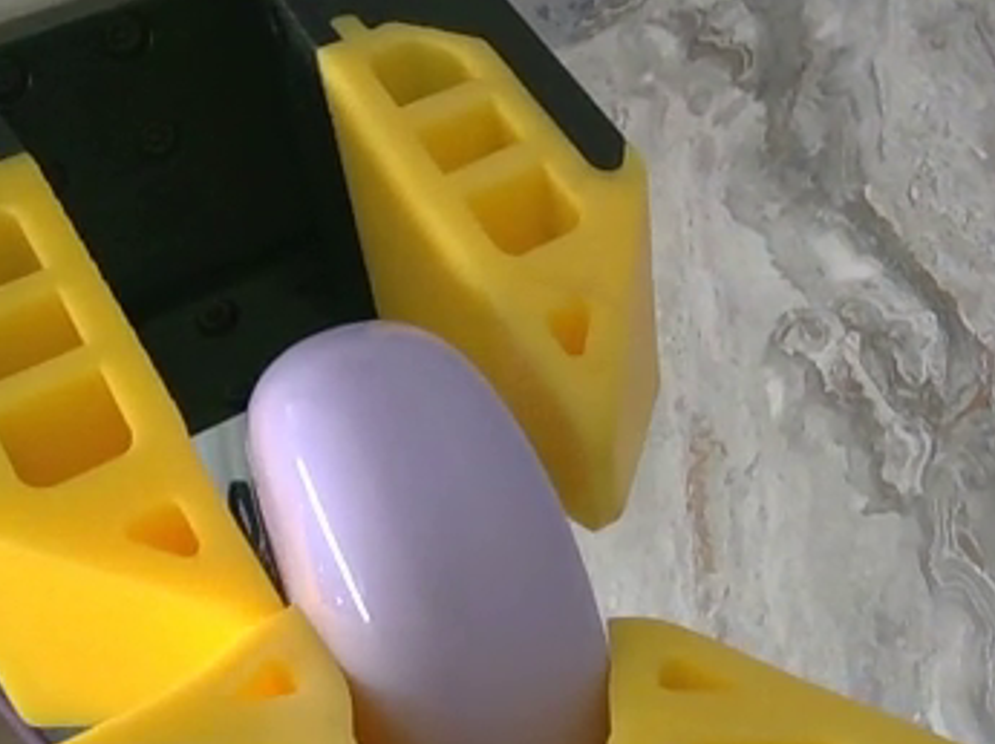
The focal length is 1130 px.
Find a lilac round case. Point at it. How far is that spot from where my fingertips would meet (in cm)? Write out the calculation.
Where the fingertips would meet: pixel (484, 683), depth: about 9.4 cm
Lilac round case: pixel (419, 529), depth: about 8.0 cm
Forward = object depth - fingertip depth = 8.0 - 9.4 = -1.4 cm
Right of the fingertips: about -0.5 cm
Down from the fingertips: about -1.6 cm
Distance = sqrt(forward^2 + right^2 + down^2) = sqrt((-1.4)^2 + (-0.5)^2 + (-1.6)^2) = 2.2 cm
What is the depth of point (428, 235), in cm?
11.7
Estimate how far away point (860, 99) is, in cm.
50.8
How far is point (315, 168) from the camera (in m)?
0.15
